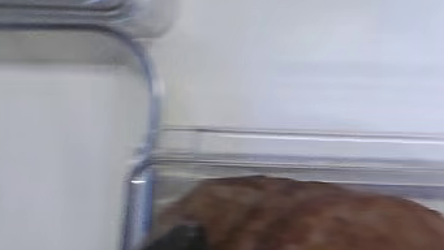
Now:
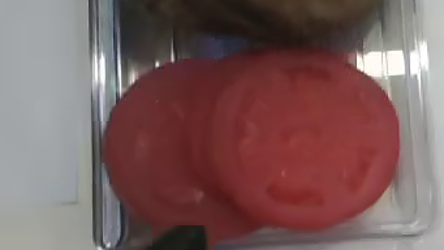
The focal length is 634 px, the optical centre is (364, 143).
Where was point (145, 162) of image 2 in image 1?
out of view
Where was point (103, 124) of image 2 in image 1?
out of view
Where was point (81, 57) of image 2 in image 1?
out of view
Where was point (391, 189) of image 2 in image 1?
out of view
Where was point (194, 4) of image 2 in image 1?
out of view
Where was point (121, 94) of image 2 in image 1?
out of view
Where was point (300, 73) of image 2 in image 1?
out of view
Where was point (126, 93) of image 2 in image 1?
out of view
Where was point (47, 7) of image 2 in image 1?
out of view
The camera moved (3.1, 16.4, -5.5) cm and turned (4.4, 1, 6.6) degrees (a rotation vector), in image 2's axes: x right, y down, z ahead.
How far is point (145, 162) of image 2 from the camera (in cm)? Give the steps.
Same point in image 1: out of view, so can't triangulate
Depth: about 25.1 cm
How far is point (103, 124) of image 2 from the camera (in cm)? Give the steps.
Same point in image 1: out of view, so can't triangulate
Depth: about 25.8 cm
